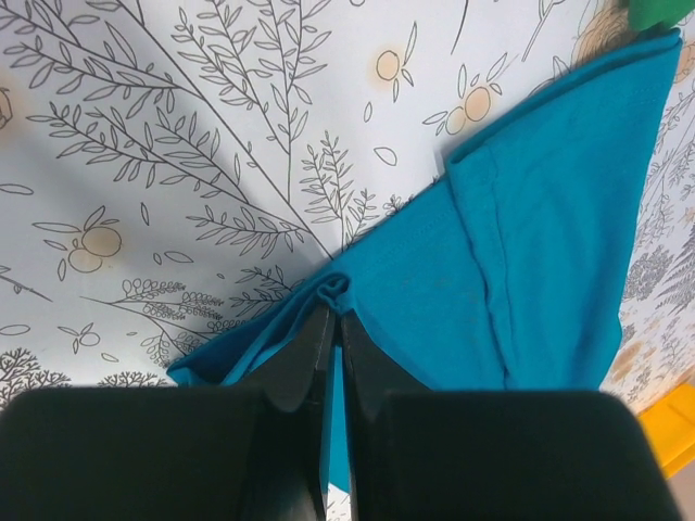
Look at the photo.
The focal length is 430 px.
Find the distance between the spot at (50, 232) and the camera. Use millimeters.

111mm

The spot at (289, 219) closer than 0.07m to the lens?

no

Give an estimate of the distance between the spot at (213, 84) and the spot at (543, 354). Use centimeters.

27.2cm

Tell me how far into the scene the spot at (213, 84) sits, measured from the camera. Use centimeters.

10.8cm

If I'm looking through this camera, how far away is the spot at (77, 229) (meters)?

0.114m

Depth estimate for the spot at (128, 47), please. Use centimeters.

9.6cm

